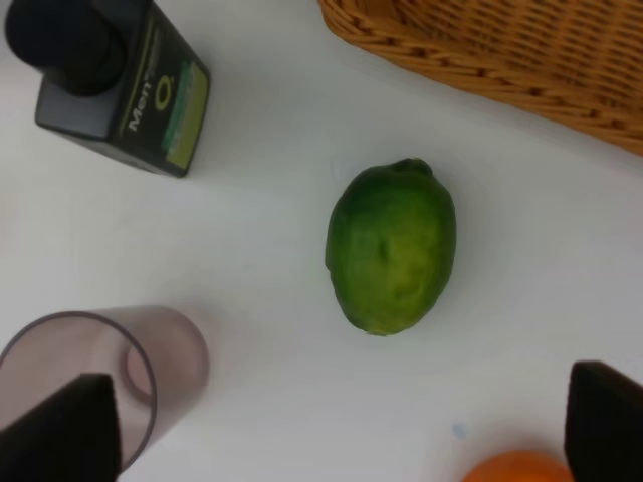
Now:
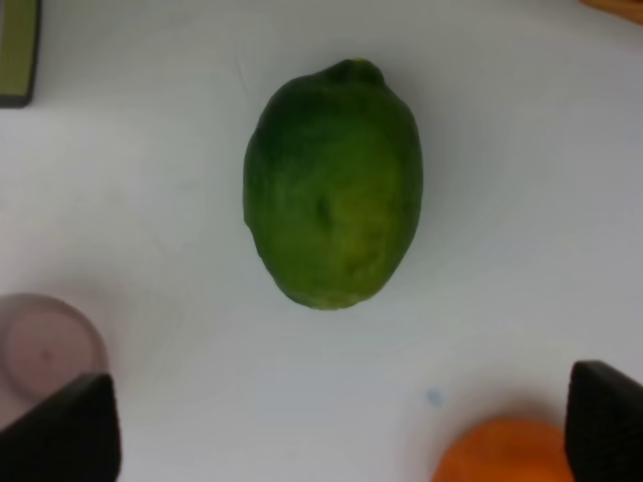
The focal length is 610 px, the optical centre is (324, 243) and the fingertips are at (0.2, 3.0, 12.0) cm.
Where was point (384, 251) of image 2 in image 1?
[423, 285]
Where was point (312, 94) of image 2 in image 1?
[382, 175]
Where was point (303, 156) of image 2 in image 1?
[372, 211]
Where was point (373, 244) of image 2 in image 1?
[416, 278]
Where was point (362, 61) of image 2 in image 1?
[418, 159]
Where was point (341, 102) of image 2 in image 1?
[401, 181]
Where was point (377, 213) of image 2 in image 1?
[420, 255]
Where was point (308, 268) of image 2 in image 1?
[368, 291]
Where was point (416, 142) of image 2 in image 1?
[452, 214]
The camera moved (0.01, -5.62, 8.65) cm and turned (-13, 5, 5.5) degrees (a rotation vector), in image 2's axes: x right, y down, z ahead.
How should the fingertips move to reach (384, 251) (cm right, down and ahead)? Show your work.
In image 1: (423, 285)
Lens distortion: small
Corrected for the turn = (423, 285) rotated by (13, -5, -5.5) degrees = (367, 139)
Parallax in y = 139 - 251 = -112 px
Pixels from centre = 139 - 243 = -104 px
Depth = (focal length * move down - pixels from centre * move ahead) / parallax = (610 * (-5.62) - (-104) * 8.65) / (-112) = (-3428.2 - (-899.6)) / (-112) = -2528.6 / (-112) = 22.6 cm
Right of the camera = (x - centre x) * depth / focal length = (384 - 324) * 22.6 / 610 = 2.2 cm
Down from the camera = (y - centre y) * depth / focal length = (251 - 243) * 22.6 / 610 = 0.3 cm
From the fingertips = (right, down, depth) - fingertips = (2.2, 0.3, 22.6) - (0.2, 3.0, 12.0) = (2.0, -2.7, 10.6) cm
If I closed now, would that point be between the fingertips? no
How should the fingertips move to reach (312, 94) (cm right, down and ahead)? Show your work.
In image 1: (382, 175)
Lens distortion: small
Corrected for the turn = (382, 175) rotated by (13, -5, -5.5) degrees = (316, 26)
Parallax in y = 26 - 94 = -68 px
Pixels from centre = 26 - 243 = -217 px
Depth = (focal length * move down - pixels from centre * move ahead) / parallax = (610 * (-5.62) - (-217) * 8.65) / (-68) = (-3428.2 - (-1877.05)) / (-68) = -1551.15 / (-68) = 22.8 cm
Right of the camera = (x - centre x) * depth / focal length = (312 - 324) * 22.8 / 610 = -0.4 cm
Down from the camera = (y - centre y) * depth / focal length = (94 - 243) * 22.8 / 610 = -5.6 cm
From the fingertips = (right, down, depth) - fingertips = (-0.4, -5.6, 22.8) - (0.2, 3.0, 12.0) = (-0.6, -8.6, 10.8) cm
If I closed now, would that point be between the fingertips? no
